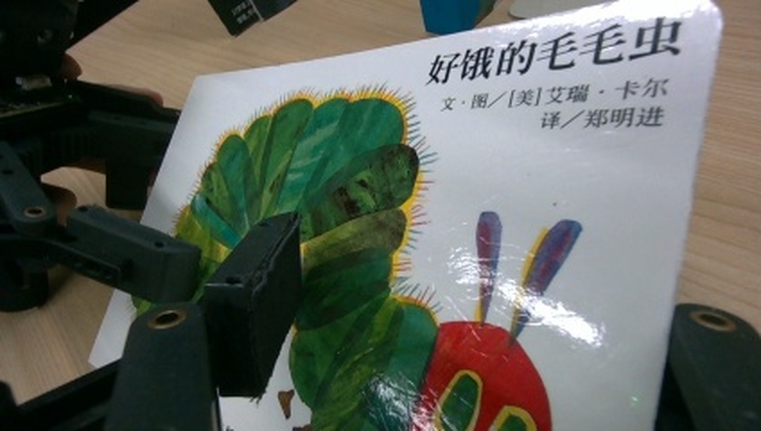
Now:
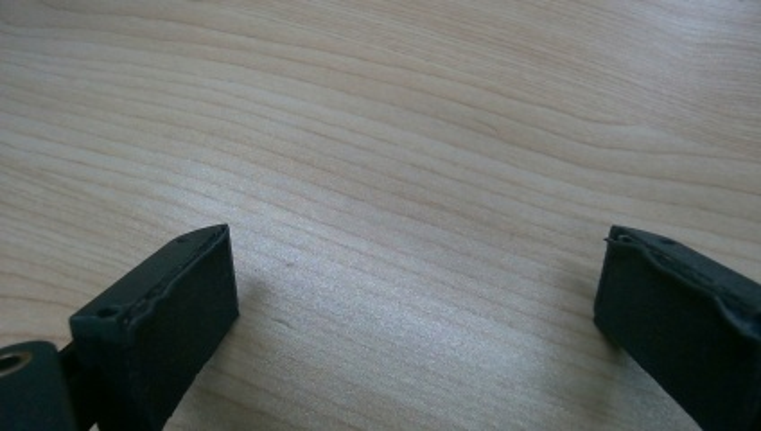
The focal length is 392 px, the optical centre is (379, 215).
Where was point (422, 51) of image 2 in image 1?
out of view
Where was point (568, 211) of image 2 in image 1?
out of view
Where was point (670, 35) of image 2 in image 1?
out of view
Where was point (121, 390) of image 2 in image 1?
on the gripper
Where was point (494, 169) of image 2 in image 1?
out of view
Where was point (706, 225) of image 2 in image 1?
out of view
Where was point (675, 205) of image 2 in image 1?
out of view
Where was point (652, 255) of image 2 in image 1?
on the gripper
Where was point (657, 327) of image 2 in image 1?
on the gripper
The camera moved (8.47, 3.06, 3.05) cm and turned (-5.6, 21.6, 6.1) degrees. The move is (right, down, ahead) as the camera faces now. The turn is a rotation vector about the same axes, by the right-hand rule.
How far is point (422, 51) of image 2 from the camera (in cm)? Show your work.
Same point in image 1: out of view, so can't triangulate
Depth by eye ≈ 13.9 cm
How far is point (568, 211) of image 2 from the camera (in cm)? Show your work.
Same point in image 1: out of view, so can't triangulate
Depth by eye ≈ 10.9 cm
